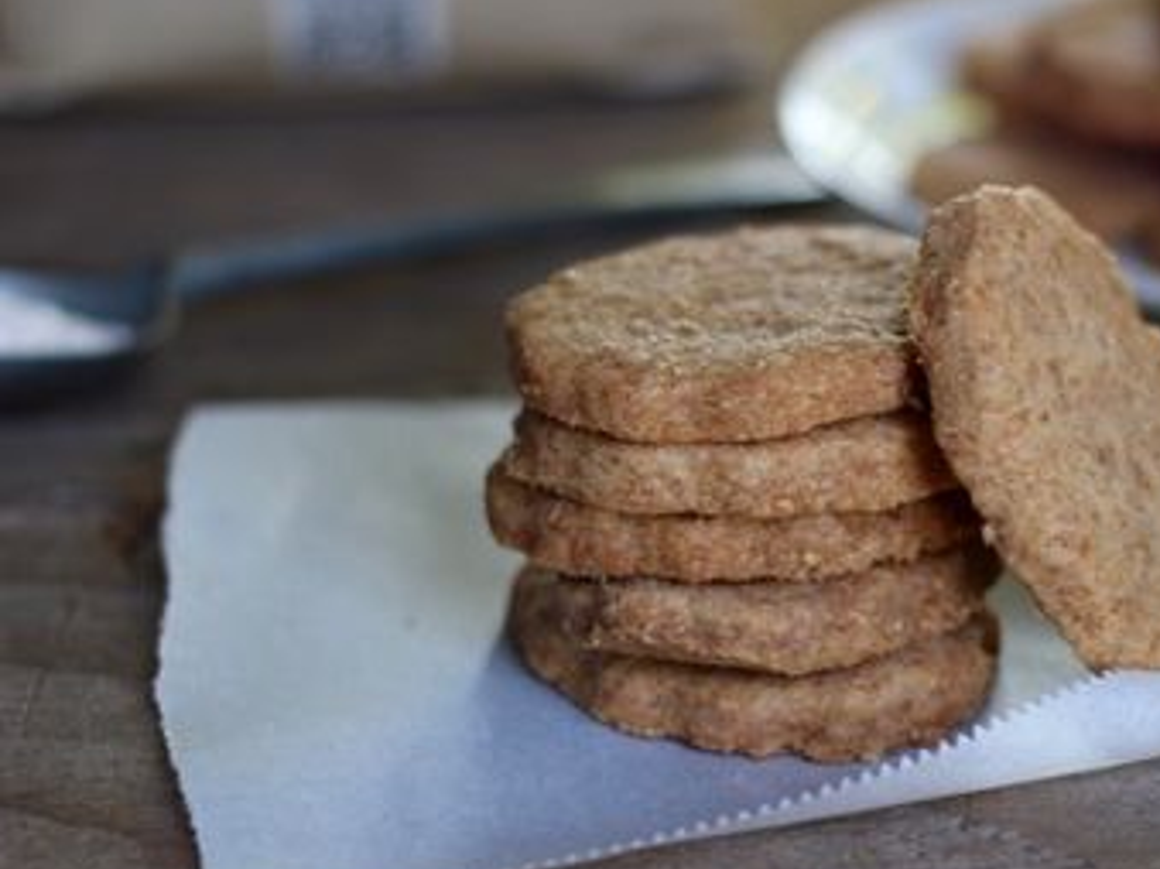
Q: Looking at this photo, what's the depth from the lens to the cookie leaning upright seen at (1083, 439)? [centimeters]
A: 45.4 centimeters
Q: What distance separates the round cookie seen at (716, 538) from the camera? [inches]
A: 17.7 inches
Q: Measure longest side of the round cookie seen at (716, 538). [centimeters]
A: 6.0 centimeters
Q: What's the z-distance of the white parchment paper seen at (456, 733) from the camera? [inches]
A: 18.2 inches
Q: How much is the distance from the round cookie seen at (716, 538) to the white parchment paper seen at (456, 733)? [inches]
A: 1.7 inches
